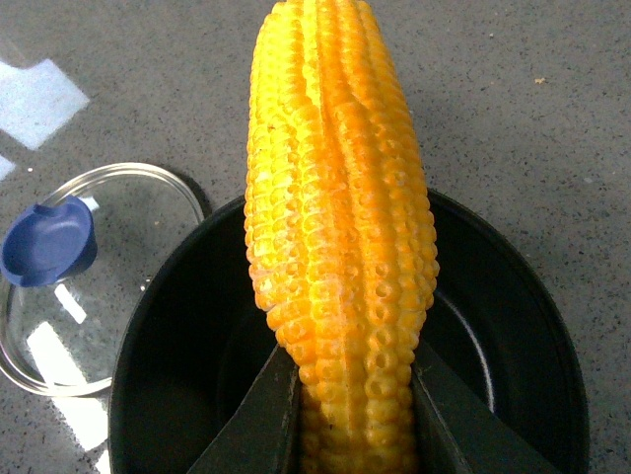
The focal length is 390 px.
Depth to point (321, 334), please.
Approx. 0.076m
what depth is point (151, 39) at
Approx. 0.368m
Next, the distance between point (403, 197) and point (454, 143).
Approx. 0.204m
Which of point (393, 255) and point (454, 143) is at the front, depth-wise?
Point (393, 255)
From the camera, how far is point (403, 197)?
Approx. 0.085m
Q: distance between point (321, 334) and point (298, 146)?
Approx. 0.041m
